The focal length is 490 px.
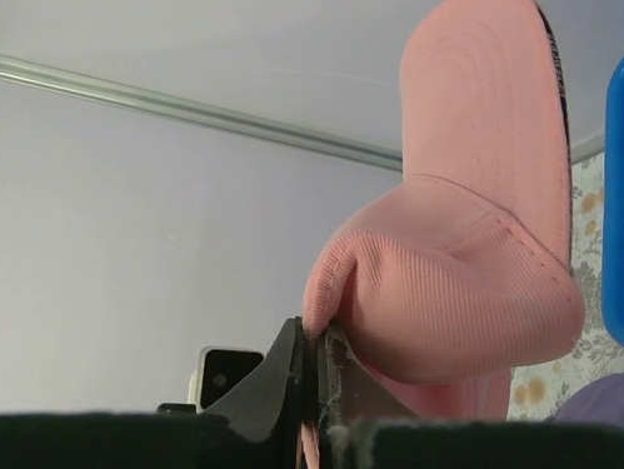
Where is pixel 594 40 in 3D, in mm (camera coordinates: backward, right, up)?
(-532, 304, 208)

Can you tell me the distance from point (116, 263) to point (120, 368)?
16.8cm

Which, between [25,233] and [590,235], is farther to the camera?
[25,233]

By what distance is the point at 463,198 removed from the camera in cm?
15.0

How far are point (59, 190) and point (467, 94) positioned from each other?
78.2 cm

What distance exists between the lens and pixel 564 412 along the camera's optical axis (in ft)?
1.20

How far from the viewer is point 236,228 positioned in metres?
0.84

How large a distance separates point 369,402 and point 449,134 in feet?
0.35

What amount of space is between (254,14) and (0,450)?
0.62 m

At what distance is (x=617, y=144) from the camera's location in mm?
504

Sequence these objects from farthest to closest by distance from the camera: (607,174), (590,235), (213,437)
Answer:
(590,235) > (607,174) > (213,437)

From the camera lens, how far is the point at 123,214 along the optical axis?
0.81 metres

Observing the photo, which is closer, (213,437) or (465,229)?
(213,437)

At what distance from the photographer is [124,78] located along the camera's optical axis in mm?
799

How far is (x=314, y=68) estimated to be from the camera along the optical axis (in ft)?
2.23

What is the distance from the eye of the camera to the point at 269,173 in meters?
0.87

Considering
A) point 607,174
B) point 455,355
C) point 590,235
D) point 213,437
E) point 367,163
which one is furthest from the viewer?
point 367,163

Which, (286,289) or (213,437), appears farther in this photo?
(286,289)

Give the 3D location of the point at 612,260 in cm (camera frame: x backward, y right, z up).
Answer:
(-47.0, 29.3, -2.6)

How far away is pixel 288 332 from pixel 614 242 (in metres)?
0.46

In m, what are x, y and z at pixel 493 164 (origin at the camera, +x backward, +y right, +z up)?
(-0.147, 0.054, 0.021)

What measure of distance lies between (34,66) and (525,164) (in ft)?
2.88

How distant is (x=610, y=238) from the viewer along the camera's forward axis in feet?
1.57
